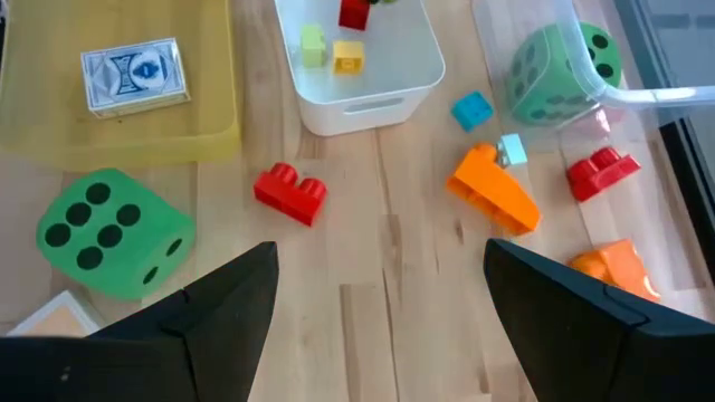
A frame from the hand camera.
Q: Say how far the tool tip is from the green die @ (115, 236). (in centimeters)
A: 24
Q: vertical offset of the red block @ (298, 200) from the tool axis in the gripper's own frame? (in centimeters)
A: 6 down
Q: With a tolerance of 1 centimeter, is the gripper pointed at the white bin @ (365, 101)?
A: no
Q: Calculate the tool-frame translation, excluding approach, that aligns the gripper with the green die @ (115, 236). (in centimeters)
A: 18 left; 6 down
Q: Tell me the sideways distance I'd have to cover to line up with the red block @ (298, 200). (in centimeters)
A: 6 left
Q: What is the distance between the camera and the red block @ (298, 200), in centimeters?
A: 33
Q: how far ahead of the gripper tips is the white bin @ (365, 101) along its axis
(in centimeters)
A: 23
